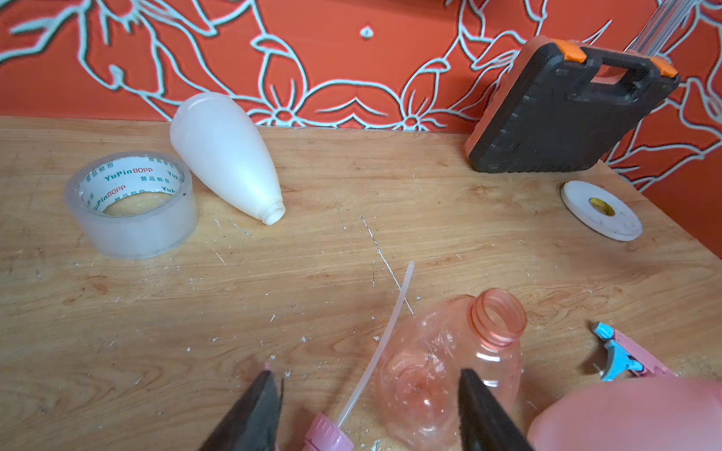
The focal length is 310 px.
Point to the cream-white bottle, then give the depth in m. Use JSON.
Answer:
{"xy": [226, 154], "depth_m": 0.285}

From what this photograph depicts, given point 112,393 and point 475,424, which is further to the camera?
point 112,393

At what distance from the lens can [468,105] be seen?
0.582 m

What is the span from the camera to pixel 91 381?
218mm

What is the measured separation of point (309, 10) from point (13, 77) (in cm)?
33.6

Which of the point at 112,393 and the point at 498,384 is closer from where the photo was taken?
the point at 498,384

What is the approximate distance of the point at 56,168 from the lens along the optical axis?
0.331m

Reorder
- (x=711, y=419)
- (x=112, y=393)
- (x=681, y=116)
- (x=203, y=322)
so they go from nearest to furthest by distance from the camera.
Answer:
1. (x=711, y=419)
2. (x=112, y=393)
3. (x=203, y=322)
4. (x=681, y=116)

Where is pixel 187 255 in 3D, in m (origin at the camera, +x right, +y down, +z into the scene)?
(-0.160, 0.025, 0.292)

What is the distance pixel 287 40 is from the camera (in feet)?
1.342

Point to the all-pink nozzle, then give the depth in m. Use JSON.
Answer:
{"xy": [320, 449], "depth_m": 0.195}

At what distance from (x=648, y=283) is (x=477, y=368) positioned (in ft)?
1.247

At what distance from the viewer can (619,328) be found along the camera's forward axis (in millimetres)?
330

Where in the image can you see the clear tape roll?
[132,204]

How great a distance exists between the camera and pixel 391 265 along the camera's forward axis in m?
0.330

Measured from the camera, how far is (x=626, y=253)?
422 mm

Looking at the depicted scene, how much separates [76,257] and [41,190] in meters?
0.099

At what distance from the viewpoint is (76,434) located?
7.84 inches

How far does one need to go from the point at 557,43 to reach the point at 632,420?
1.222 ft

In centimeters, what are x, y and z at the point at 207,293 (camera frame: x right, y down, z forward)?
(-13.2, 5.4, 27.2)

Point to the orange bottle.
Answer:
(448,373)
